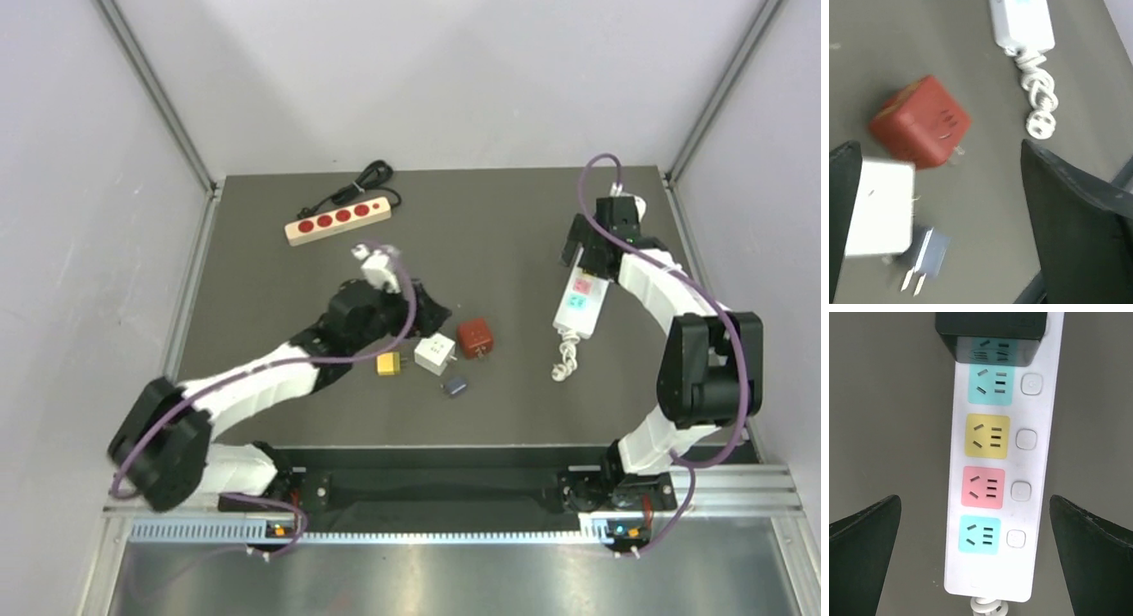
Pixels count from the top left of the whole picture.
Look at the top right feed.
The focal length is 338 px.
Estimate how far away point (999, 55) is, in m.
0.41
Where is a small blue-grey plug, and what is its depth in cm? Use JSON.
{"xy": [926, 252], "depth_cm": 26.9}
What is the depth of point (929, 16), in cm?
36.5
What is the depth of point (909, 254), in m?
0.27
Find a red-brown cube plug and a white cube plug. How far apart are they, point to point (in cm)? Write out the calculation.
Red-brown cube plug: pixel (919, 121), depth ≈ 25.8 cm
White cube plug: pixel (880, 207), depth ≈ 22.3 cm
Difference in the image plane ≈ 6.1 cm
Depth difference = 25.8 - 22.3 = 3.5 cm
Distance = √(difference in the image plane² + depth difference²) = √(6.1² + 3.5²) = 7.0 cm
